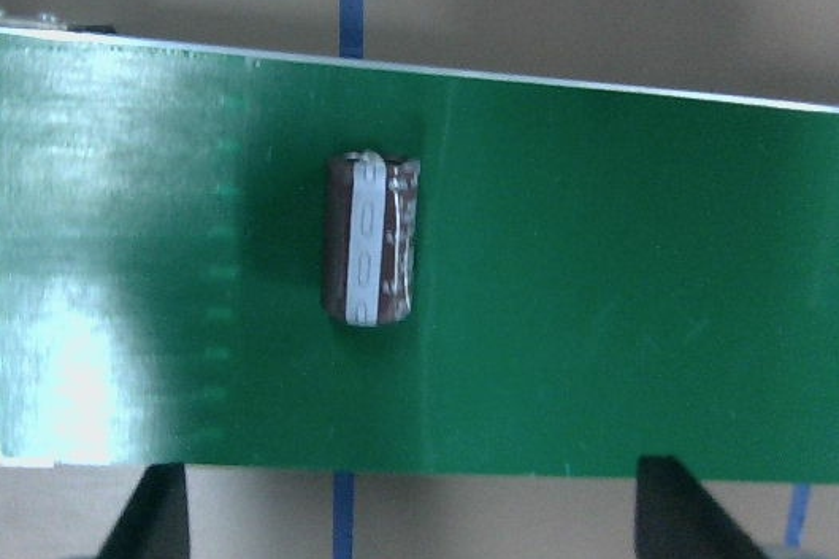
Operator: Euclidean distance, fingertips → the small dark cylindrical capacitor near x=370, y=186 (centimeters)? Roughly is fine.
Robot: approximately 9 centimeters
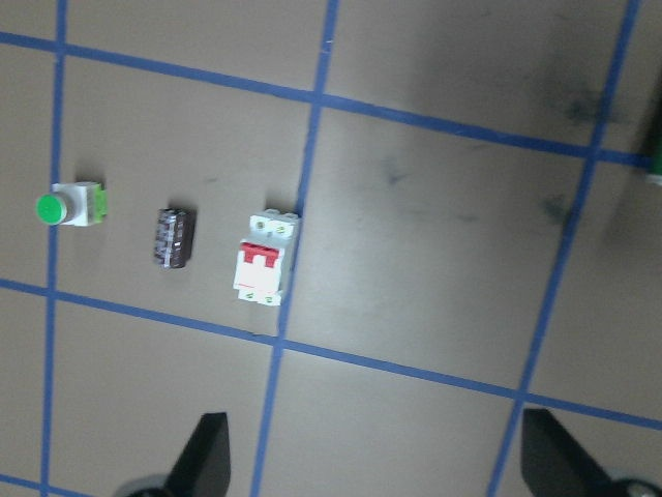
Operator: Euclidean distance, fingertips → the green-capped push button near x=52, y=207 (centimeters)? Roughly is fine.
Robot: approximately 38 centimeters
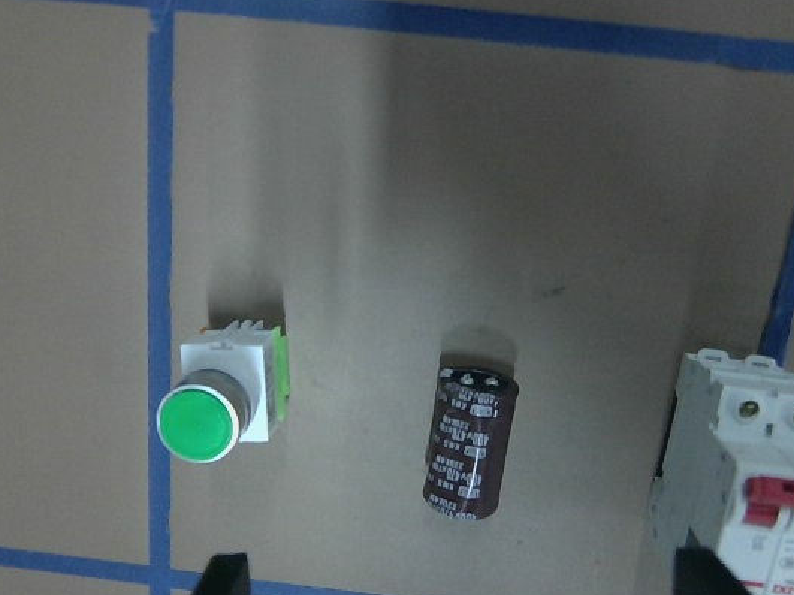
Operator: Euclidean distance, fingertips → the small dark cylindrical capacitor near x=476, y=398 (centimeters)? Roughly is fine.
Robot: approximately 10 centimeters
